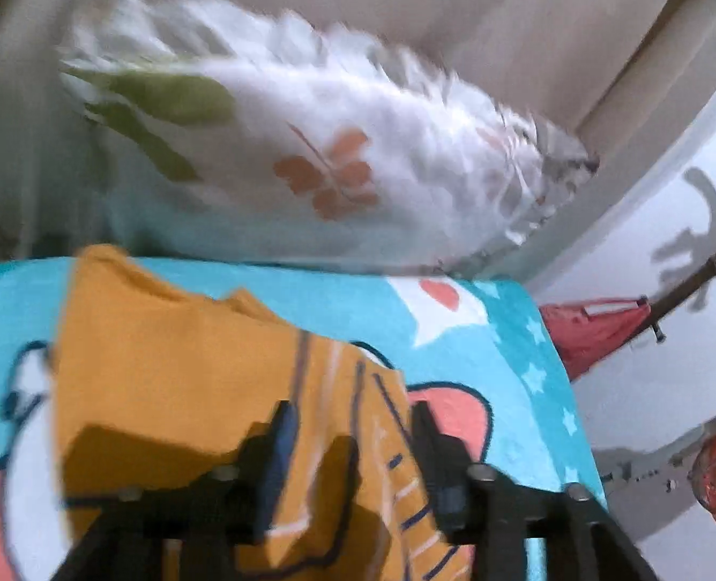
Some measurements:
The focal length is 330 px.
[INFO] pixel of the white floral pillow: column 336, row 153
[INFO] closer: pixel column 168, row 111 or pixel column 492, row 511: pixel column 492, row 511
[INFO] pixel of the turquoise cartoon blanket: column 470, row 339
